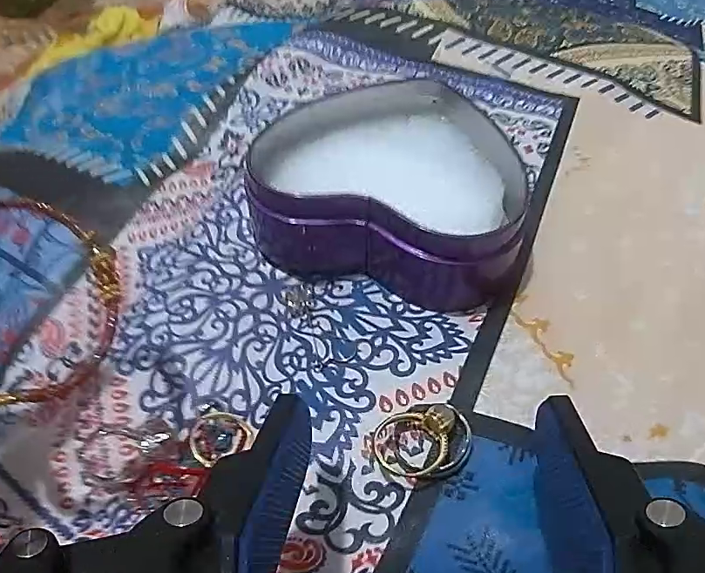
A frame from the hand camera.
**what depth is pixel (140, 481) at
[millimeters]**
approximately 148 mm

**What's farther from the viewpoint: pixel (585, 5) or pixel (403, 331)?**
pixel (585, 5)

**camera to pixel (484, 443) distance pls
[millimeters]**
approximately 144 mm

